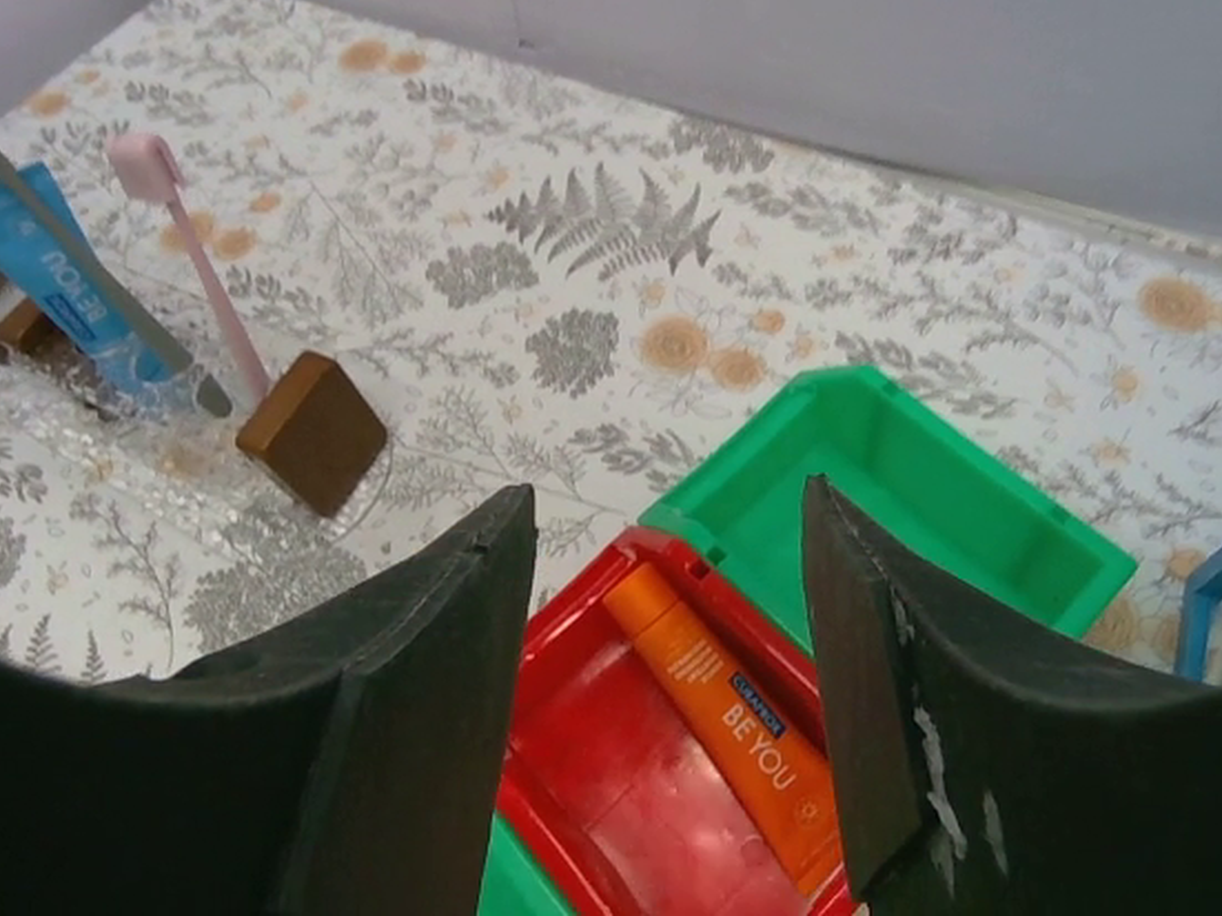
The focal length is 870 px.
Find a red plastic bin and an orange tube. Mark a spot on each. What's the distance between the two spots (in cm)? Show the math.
Red plastic bin: pixel (617, 799), depth ≈ 38.0 cm
Orange tube: pixel (775, 770), depth ≈ 36.2 cm
Difference across the image ≈ 7.0 cm
Depth difference = 38.0 - 36.2 = 1.8 cm
Straight-line distance = sqrt(difference across the image^2 + depth difference^2) = sqrt(7.0^2 + 1.8^2) = 7.2 cm
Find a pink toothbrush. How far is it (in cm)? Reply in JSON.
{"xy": [145, 163], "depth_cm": 35.6}
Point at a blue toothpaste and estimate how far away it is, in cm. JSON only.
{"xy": [1, 227], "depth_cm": 39.7}
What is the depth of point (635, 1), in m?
0.597
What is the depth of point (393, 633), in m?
0.085
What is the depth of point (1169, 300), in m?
0.502
